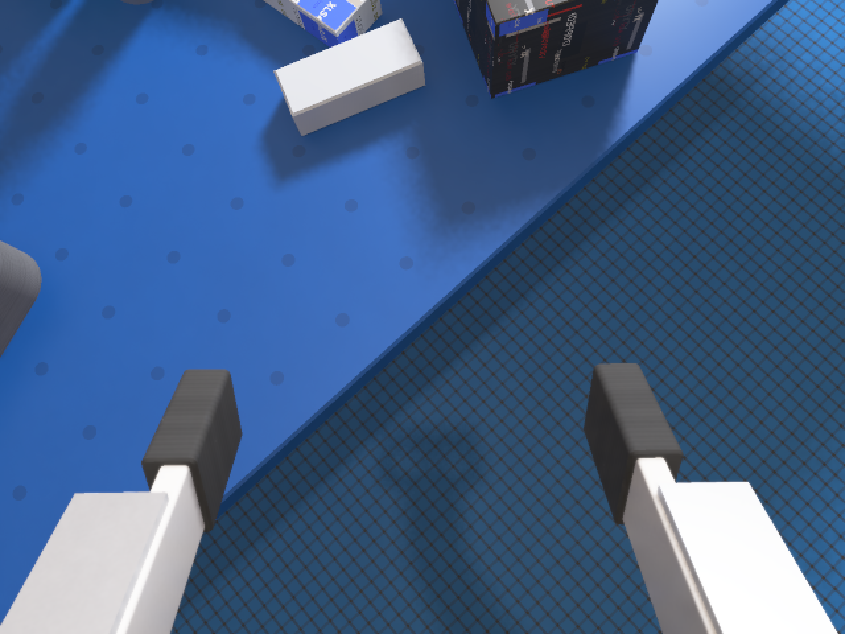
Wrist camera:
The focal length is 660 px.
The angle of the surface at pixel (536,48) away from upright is 0°.
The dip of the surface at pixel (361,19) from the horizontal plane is 90°.
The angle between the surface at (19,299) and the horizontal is 90°.
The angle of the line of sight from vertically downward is 14°.
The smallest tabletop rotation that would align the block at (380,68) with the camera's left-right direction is 23°.
